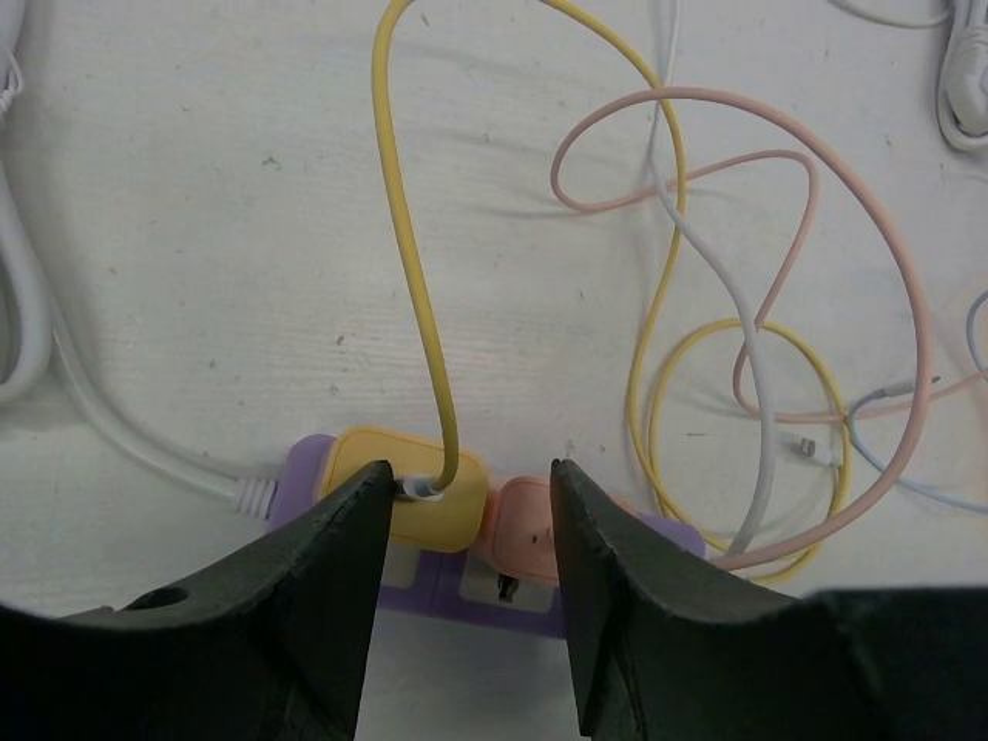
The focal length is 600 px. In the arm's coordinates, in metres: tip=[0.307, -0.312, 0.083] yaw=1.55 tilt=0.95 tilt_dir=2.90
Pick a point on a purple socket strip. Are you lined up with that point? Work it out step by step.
Purple socket strip: at (437, 585)
Where the gripper would land if it went straight down: (464, 472)
Error right in the image ~ 0.001 m
Error up in the image ~ -0.038 m
Image right, in the arm's axes = (cos(yaw), sin(yaw)) = (cos(1.55), sin(1.55)) = (0.021, 1.000)
Image up, in the arm's axes = (-sin(yaw), cos(yaw)) = (-1.000, 0.021)
Move = error right * image right + error up * image up = 0.001 * (0.021, 1.000) + (-0.038) * (-1.000, 0.021) = (0.038, 0.000) m
Goal = tip + move = (0.307, -0.312) + (0.038, 0.000) = (0.345, -0.312) m
Length of the move = sqrt(0.038**2 + 0.000**2) = 0.038 m
Lined up (within 0.02 m)? 0.038 >= 0.02, so no
